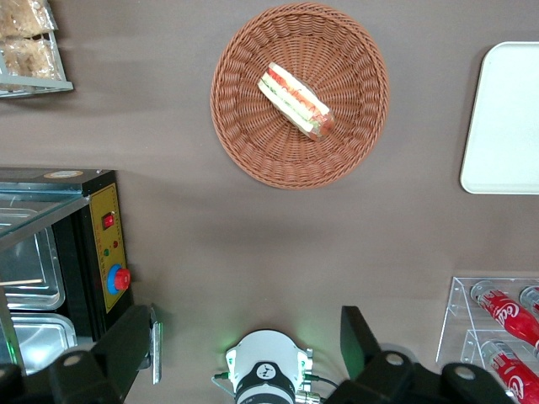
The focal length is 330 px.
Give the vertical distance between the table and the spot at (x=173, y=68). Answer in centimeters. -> approximately 0.0 cm
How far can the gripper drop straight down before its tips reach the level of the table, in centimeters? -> approximately 48.2 cm
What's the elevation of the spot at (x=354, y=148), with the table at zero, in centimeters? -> approximately 3.9 cm
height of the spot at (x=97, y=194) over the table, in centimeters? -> approximately 8.3 cm
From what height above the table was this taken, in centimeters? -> approximately 62.1 cm
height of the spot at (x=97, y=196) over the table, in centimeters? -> approximately 8.4 cm
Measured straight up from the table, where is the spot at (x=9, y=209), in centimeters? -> approximately 13.8 cm
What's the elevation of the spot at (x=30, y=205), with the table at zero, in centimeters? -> approximately 13.2 cm
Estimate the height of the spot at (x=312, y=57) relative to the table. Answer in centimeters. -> approximately 1.5 cm
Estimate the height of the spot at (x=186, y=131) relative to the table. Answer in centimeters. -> approximately 0.0 cm
